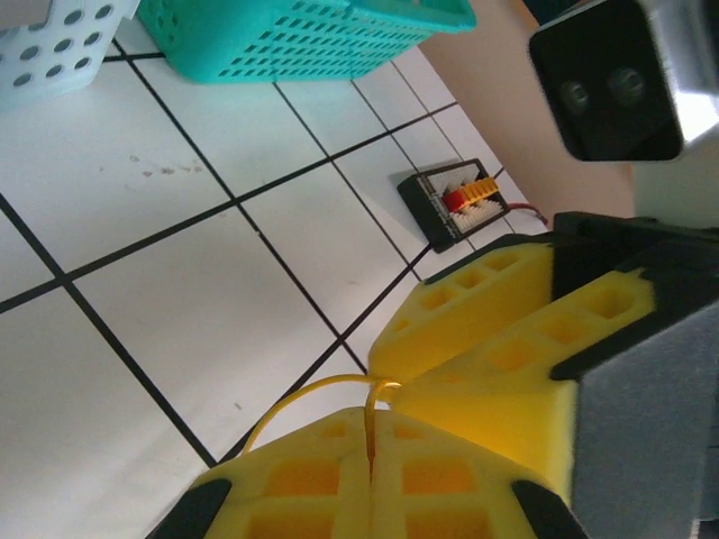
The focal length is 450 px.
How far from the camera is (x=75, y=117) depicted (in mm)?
211

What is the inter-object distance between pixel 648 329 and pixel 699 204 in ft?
0.231

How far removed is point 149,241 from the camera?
0.210m

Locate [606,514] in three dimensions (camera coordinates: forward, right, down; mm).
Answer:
(88, 50, 49)

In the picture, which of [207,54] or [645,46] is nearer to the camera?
[645,46]

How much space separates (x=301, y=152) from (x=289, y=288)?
11.0 cm

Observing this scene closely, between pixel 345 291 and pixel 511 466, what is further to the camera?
pixel 345 291

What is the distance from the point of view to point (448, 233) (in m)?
0.359

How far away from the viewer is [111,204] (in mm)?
205

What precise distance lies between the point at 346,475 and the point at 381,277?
0.800 ft

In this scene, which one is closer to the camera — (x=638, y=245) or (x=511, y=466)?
(x=511, y=466)

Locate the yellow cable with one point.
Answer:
[305, 391]

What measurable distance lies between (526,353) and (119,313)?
16.5 cm

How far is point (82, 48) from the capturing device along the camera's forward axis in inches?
7.43

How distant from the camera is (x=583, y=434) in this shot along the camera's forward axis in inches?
3.23

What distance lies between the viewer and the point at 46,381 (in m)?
0.160

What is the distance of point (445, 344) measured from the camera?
12.4 cm

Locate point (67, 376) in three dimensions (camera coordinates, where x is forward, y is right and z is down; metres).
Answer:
(0.165, -0.108, 0.039)
